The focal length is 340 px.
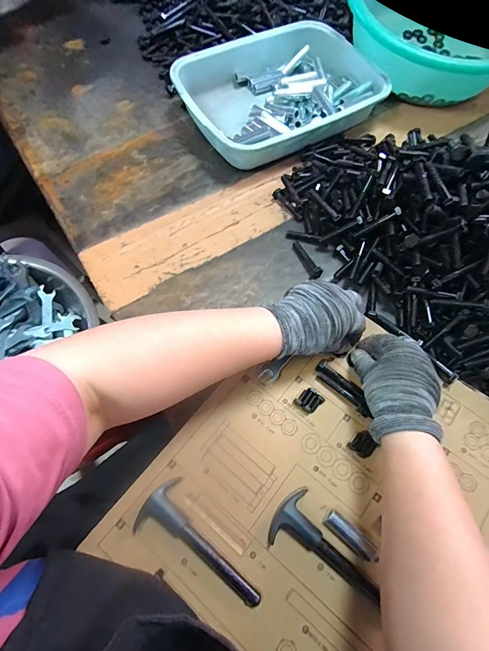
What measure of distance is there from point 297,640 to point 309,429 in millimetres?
177

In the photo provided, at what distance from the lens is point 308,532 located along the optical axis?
1.018ft

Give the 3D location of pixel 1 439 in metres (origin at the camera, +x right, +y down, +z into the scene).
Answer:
(-0.125, 0.058, 0.173)

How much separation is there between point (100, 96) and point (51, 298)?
0.380 meters

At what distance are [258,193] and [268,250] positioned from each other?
0.354ft

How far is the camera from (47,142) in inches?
21.89

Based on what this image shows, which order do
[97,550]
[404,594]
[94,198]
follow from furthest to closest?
[94,198] → [97,550] → [404,594]

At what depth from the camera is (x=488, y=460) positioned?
0.356 m

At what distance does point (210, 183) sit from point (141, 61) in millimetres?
364

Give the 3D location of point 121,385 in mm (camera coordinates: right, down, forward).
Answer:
(-85, 42, 235)

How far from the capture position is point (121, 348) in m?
0.241

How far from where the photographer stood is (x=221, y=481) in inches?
13.37

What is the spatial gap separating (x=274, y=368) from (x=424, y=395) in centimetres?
15.0

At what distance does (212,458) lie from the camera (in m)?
0.347

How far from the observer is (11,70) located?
2.075ft

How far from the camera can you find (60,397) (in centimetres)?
20.8

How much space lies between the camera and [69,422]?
0.208 m

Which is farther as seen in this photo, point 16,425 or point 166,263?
point 166,263

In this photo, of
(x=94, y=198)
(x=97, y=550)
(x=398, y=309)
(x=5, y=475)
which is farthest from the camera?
(x=94, y=198)

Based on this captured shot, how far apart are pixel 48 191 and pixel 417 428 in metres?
0.580

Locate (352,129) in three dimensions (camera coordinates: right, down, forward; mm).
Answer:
(184, -334, 576)

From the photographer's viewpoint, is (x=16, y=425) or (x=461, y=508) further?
(x=461, y=508)

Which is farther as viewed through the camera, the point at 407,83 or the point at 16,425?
the point at 407,83
